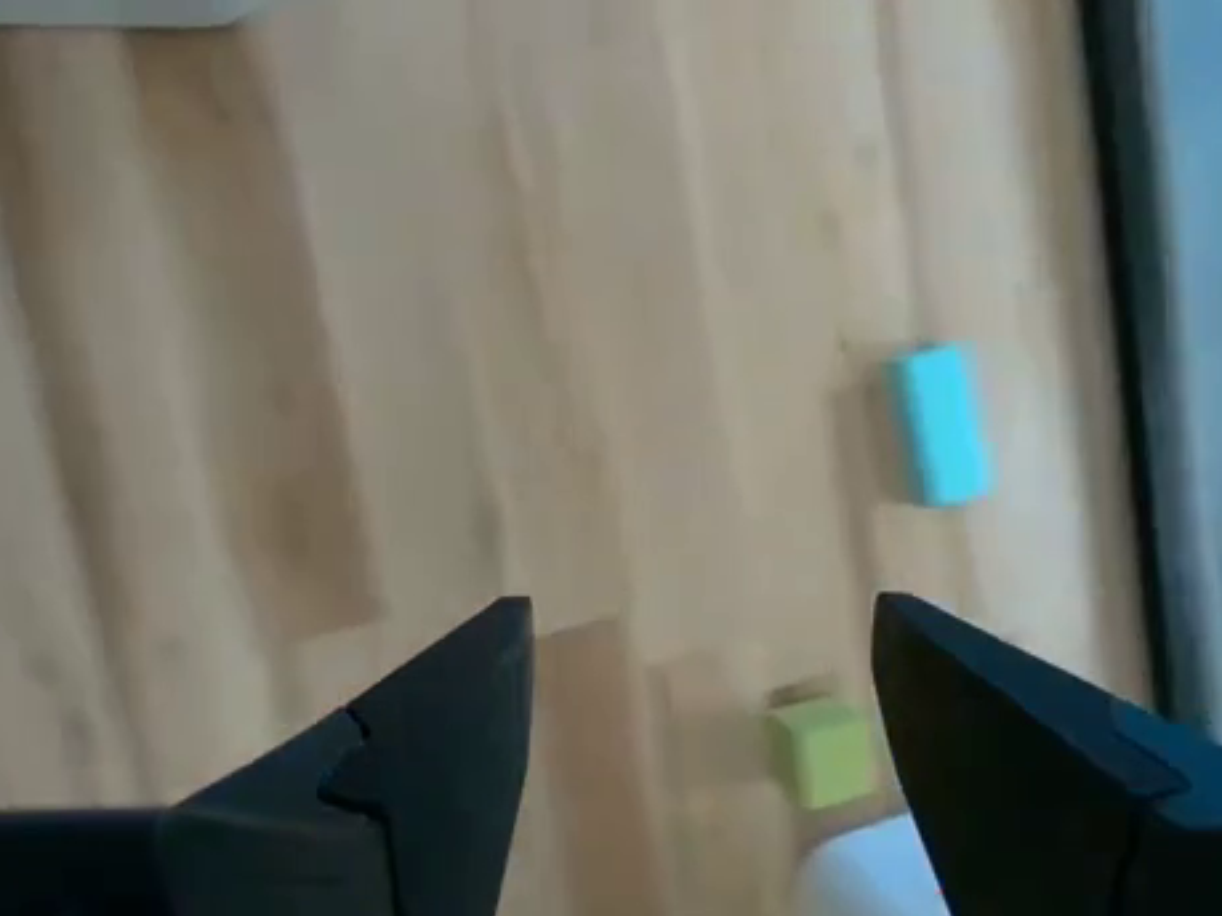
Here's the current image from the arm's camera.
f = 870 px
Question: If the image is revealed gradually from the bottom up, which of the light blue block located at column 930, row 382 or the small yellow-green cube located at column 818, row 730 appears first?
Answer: the small yellow-green cube

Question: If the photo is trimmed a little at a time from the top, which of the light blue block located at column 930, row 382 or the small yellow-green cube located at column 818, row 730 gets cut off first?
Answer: the light blue block

